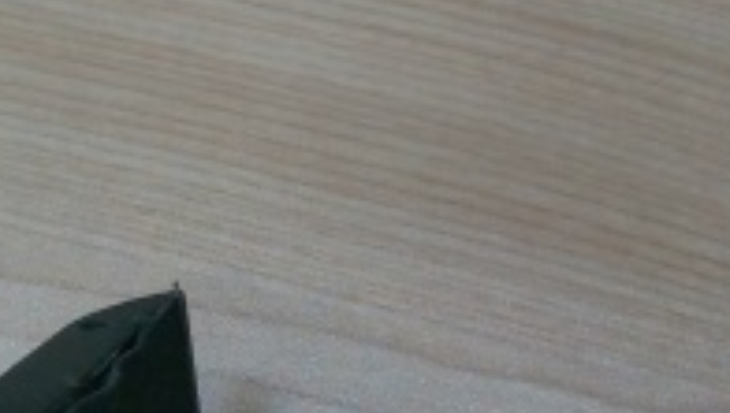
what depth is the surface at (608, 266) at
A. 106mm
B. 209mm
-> A. 106mm
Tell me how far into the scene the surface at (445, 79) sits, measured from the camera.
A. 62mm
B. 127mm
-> B. 127mm
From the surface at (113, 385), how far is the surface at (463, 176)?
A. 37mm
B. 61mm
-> B. 61mm
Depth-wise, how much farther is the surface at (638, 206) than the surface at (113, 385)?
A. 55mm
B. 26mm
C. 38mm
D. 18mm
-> C. 38mm
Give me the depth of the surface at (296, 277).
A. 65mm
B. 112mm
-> B. 112mm
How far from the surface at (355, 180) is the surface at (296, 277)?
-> 17mm
